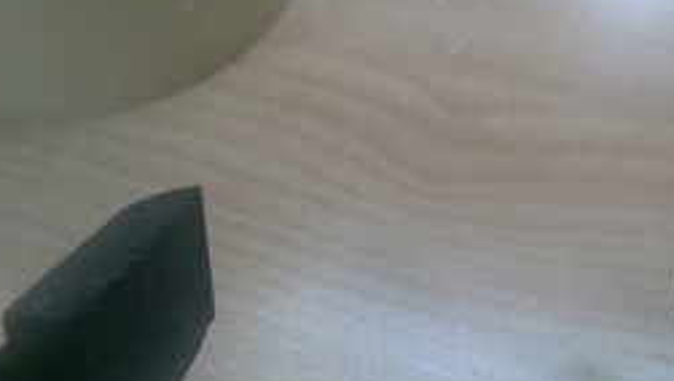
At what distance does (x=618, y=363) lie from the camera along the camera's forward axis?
0.13 metres

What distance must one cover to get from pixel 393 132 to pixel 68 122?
9.7 cm

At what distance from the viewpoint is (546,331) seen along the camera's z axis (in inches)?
5.21

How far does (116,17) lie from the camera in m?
0.16

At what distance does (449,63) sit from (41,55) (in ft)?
0.38

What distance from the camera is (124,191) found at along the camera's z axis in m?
0.17

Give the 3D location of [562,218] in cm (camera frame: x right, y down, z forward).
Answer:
(5.9, 0.7, 14.7)

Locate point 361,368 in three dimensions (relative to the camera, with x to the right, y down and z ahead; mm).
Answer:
(6, 40, 133)

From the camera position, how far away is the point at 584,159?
0.16m

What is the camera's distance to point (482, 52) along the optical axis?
0.600 feet

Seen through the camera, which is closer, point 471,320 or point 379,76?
point 471,320

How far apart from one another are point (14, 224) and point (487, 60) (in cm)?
14.3

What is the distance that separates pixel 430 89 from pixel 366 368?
8.6 cm

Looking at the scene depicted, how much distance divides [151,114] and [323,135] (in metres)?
0.05

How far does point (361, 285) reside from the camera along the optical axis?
0.472 ft

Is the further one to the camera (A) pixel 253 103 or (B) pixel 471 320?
(A) pixel 253 103

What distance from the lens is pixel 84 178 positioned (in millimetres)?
170

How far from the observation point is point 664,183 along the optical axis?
150 mm

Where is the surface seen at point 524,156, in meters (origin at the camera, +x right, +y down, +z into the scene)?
(0.053, -0.009, 0.159)
